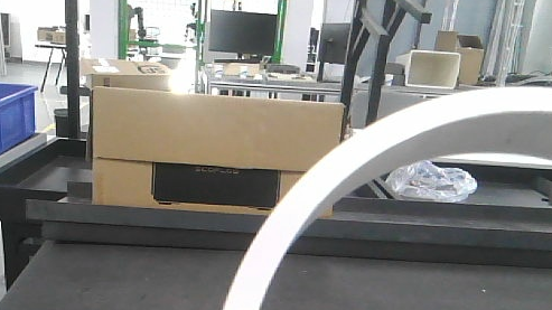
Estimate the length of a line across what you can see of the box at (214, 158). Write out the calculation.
Real size ≈ 21.8 cm
Edges: (211, 210), (218, 96)
Size in the image = sqrt((218 - 211)^2 + (210 - 96)^2) = 114 px
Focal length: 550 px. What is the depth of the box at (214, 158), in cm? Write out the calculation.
Depth = focal length * real size / size in the image = 550 * 21.8 / 114 = 105.2 cm
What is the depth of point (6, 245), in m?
1.60
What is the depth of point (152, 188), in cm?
106.1
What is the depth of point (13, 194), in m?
1.44
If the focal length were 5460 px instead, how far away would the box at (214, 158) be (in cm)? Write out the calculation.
Depth = focal length * real size / size in the image = 5460 * 21.8 / 114 = 1044.1 cm
